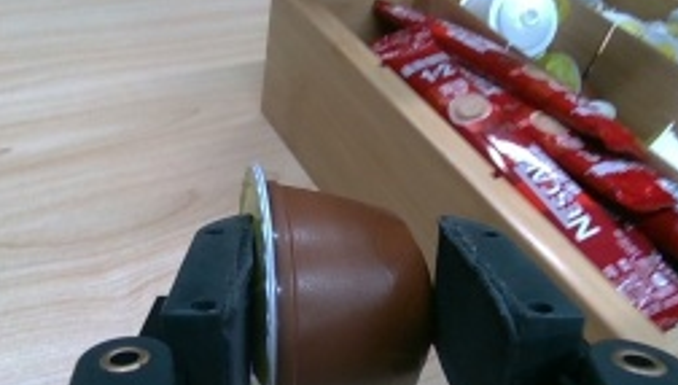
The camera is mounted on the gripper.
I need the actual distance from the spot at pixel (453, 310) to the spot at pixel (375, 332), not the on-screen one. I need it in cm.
1.3cm

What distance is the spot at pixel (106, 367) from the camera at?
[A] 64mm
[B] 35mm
A

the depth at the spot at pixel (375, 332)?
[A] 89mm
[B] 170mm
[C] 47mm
A

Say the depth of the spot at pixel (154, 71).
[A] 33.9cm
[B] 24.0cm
A

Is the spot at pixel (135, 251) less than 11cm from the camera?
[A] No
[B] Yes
A

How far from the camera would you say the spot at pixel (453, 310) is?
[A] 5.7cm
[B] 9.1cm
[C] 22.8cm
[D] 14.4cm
B

